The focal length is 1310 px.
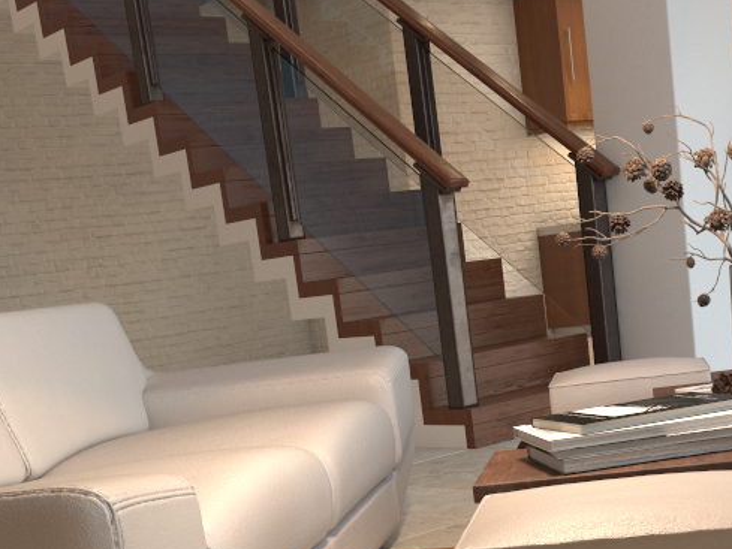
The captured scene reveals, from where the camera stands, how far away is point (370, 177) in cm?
559

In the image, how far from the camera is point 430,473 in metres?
4.70

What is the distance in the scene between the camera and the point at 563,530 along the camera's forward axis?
1.50 m

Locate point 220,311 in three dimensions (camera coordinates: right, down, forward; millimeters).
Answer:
(-1191, 319, 10962)

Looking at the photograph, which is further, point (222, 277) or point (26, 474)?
point (222, 277)

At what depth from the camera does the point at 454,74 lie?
644 centimetres

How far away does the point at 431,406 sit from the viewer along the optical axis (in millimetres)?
5381

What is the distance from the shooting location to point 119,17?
7.00 meters

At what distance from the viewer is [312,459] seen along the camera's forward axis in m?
2.65

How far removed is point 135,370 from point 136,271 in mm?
6929

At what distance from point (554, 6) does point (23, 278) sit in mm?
4591

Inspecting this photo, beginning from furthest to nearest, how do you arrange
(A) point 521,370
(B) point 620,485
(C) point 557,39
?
(C) point 557,39, (A) point 521,370, (B) point 620,485

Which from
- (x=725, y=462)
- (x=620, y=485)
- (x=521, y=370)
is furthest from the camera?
(x=521, y=370)

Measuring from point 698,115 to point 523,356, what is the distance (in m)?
1.22

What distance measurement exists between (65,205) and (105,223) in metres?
0.34

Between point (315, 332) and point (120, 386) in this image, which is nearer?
point (120, 386)

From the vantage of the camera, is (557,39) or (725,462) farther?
(557,39)

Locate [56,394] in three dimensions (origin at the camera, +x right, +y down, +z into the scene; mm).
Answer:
(-743, 288, 3177)

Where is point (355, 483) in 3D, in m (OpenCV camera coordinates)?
(-0.03, 0.47, 2.97)

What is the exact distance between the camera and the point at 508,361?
567 cm

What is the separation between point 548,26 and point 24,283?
4522 millimetres

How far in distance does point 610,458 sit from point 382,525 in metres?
1.36

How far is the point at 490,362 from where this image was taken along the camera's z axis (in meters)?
5.60
